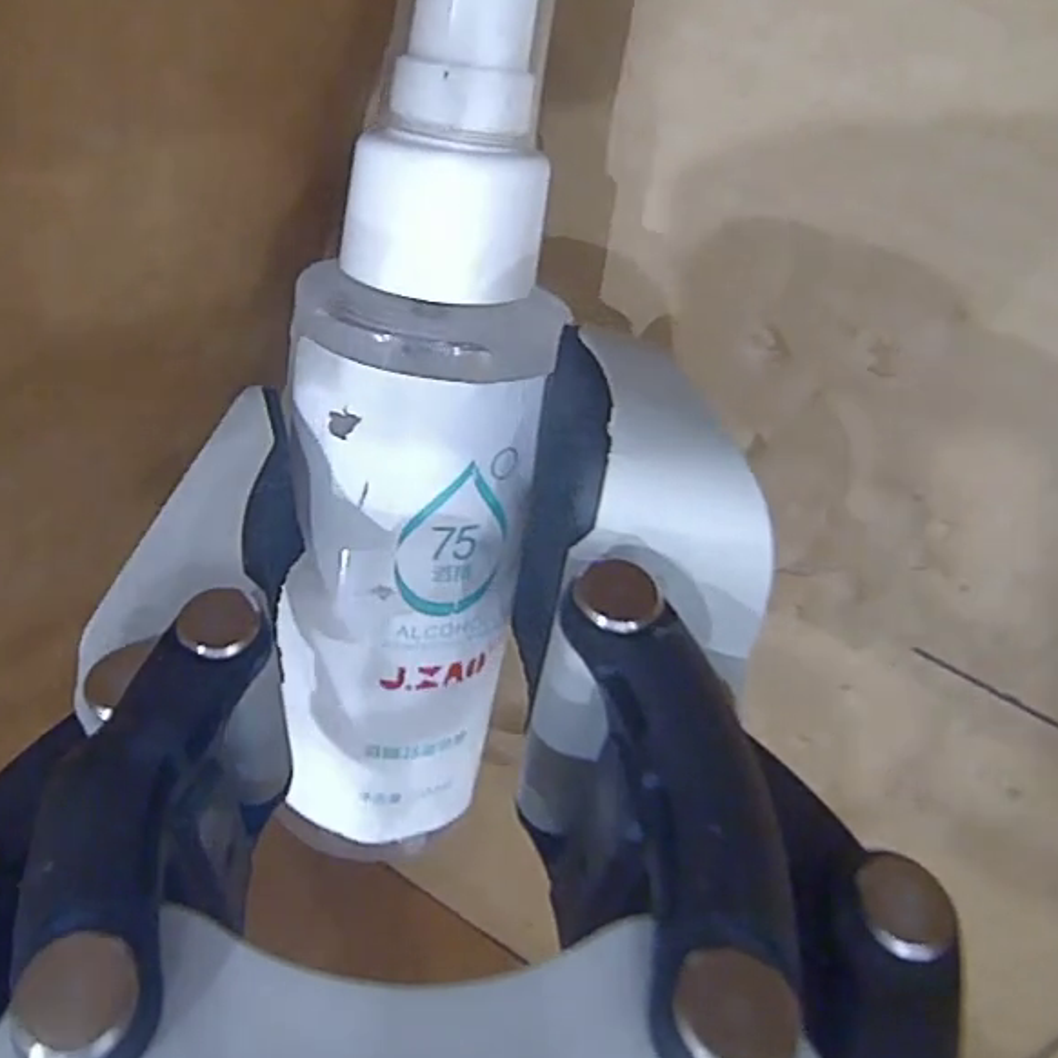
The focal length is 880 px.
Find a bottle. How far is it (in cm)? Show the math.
Pixel: (424, 346)
Endpoints: (292, 348), (540, 395)
Size in the image = sqrt((540 - 292)**2 + (395 - 348)**2) = 252 px
True size ~ 3.3 cm
Distance = focal length * true size / size in the image = 880 * 3.3 / 252 = 11.5 cm
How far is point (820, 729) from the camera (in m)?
0.140
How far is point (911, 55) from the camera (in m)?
0.105
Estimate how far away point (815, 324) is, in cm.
12.1
